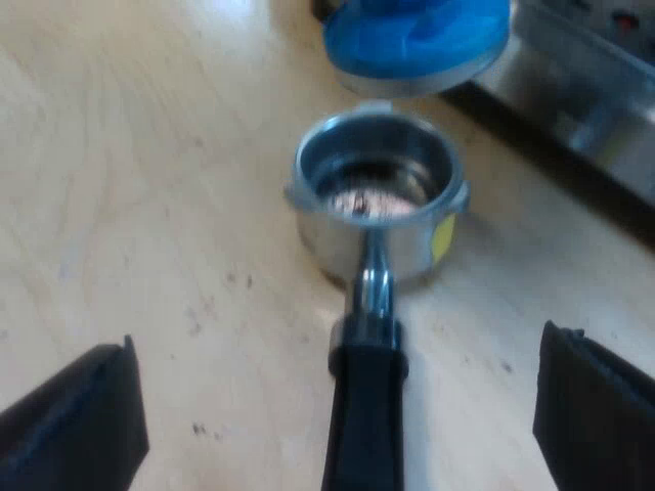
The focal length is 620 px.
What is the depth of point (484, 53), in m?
0.160
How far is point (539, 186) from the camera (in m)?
0.263
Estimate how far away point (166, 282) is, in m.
0.235
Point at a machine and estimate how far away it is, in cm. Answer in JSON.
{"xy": [594, 92], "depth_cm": 22.6}
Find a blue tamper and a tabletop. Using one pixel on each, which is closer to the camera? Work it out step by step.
Blue tamper: at (415, 41), depth ~ 16.0 cm
Tabletop: at (154, 205), depth ~ 25.7 cm
Compare the depths: 16.0 < 25.7
Closer to the camera: blue tamper
